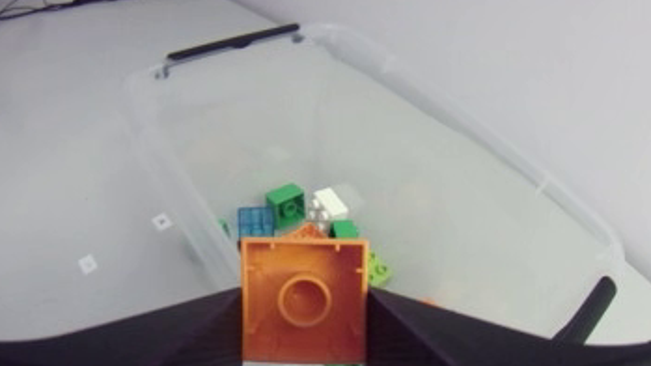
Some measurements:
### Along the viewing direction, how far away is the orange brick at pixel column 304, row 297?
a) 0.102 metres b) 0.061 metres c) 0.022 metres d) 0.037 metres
a) 0.102 metres

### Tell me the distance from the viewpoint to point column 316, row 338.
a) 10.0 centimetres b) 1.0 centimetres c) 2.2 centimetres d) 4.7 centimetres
a) 10.0 centimetres

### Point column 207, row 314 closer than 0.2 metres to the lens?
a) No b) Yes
b) Yes

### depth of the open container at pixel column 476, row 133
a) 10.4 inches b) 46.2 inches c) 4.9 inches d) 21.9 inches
a) 10.4 inches

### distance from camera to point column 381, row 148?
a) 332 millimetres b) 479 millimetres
a) 332 millimetres

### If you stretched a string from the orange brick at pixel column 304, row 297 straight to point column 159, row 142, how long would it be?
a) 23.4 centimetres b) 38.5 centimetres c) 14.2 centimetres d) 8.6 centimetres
c) 14.2 centimetres

